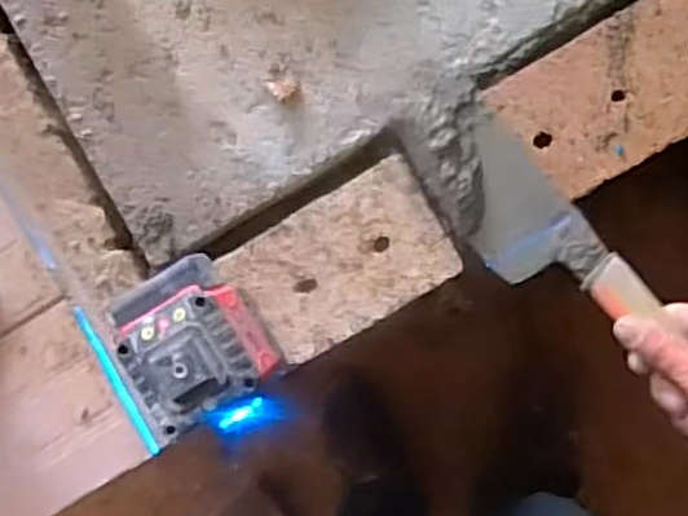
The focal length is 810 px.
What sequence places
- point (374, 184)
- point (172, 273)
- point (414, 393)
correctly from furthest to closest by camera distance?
1. point (414, 393)
2. point (374, 184)
3. point (172, 273)

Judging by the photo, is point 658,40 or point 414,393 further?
point 414,393

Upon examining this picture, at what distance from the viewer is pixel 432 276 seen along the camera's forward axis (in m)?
0.643

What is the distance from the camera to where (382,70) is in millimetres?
644

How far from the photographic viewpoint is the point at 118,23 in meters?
0.667

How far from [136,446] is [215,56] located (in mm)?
326

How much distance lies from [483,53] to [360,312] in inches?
8.88

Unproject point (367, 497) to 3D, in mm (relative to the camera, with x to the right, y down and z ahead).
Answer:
(36, 359, 1243)

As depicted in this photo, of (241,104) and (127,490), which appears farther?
(127,490)

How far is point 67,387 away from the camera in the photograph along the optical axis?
0.672 m

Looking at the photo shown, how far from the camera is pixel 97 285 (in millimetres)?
679

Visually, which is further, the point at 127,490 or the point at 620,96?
the point at 127,490

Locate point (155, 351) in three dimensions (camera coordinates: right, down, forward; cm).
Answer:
(-12.9, 6.3, 55.9)

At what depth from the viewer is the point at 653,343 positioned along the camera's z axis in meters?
0.552

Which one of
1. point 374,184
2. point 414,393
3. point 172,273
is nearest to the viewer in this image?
point 172,273

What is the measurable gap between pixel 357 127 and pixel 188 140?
14.1 cm

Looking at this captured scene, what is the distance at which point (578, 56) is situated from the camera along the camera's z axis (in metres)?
0.624

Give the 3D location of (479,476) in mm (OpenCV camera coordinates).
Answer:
(200, 323, 1226)

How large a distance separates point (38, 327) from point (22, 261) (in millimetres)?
56

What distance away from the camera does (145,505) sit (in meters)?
1.317

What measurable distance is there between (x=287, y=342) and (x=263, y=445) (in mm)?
696

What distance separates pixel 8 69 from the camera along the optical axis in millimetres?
691

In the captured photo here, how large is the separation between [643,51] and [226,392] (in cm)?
40.1
